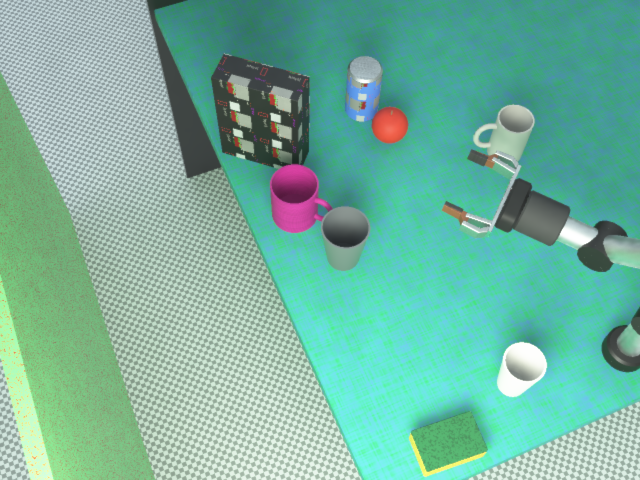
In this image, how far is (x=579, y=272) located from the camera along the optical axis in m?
1.401

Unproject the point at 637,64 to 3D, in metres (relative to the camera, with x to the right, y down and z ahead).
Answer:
(0.663, -0.367, 1.649)

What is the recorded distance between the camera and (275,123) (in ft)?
4.533

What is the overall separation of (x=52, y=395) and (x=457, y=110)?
38.91 inches

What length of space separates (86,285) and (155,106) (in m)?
0.716

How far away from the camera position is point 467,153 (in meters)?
1.527

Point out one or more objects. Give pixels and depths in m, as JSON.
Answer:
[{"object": "can", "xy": [363, 88], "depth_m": 1.471}, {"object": "mug", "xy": [504, 137], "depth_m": 1.450}]

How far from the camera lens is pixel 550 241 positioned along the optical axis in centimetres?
123.3

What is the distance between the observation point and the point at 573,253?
4.660ft

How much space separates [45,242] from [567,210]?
88.3 centimetres

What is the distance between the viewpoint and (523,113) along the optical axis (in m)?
1.469

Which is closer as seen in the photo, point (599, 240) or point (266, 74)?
point (599, 240)

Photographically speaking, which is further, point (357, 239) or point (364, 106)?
point (364, 106)

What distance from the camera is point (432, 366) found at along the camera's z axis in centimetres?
130.9

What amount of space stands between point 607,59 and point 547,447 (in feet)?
2.978

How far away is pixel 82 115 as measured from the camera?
236.2 cm

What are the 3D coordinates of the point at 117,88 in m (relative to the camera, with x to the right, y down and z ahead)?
(-0.620, -0.464, 2.416)

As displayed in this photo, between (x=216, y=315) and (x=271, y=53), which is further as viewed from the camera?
(x=216, y=315)
